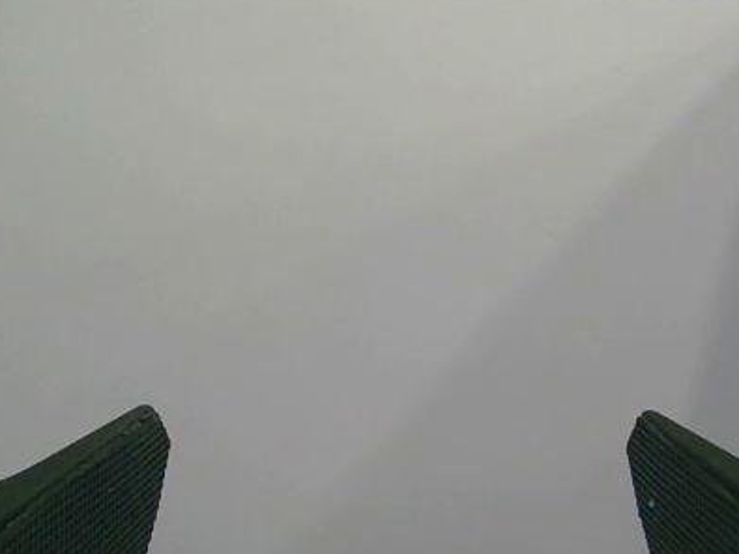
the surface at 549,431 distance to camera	732mm
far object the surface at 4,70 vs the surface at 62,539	The surface at 4,70
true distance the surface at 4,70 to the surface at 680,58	627mm
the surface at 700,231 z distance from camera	810mm
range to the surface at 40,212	613mm
